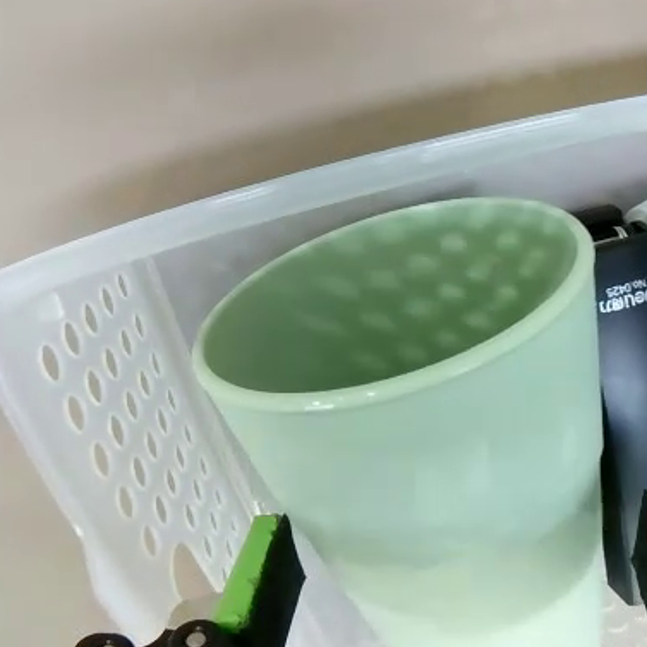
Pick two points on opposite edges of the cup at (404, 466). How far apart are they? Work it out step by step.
Physical size ≈ 6.9 cm
Edge pixels: (260, 473), (599, 457)
Size in pixels = √((599 - 260)² + (473 - 457)²) = 339 px
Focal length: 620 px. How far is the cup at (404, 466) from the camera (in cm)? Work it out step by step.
Distance = focal length · physical size / size in pixels = 620 · 6.9 / 339 = 12.6 cm
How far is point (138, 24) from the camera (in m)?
0.143
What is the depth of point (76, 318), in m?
0.120
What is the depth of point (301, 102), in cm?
16.0
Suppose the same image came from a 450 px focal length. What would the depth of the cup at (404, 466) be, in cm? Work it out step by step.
Distance = focal length · physical size / size in pixels = 450 · 6.9 / 339 = 9.2 cm
